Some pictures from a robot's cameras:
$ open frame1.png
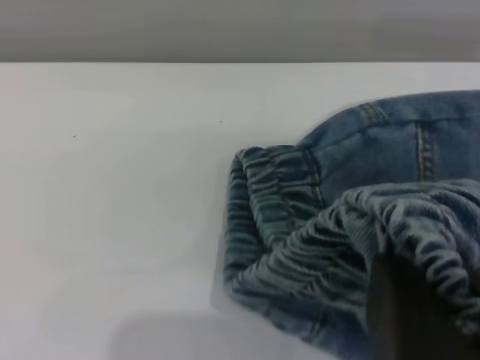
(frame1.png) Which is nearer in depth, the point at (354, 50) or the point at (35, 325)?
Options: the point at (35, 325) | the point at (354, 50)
the point at (35, 325)
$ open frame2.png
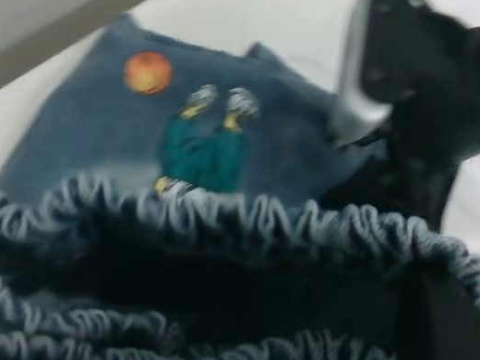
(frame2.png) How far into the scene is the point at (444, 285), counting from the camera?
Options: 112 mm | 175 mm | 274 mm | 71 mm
112 mm
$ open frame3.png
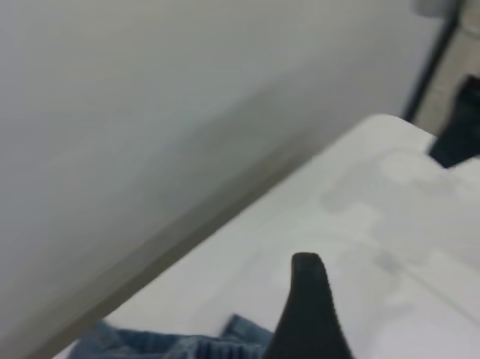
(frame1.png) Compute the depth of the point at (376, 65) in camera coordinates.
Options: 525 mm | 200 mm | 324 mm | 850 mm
324 mm
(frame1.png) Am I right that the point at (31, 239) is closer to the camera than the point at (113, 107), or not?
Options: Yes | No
Yes
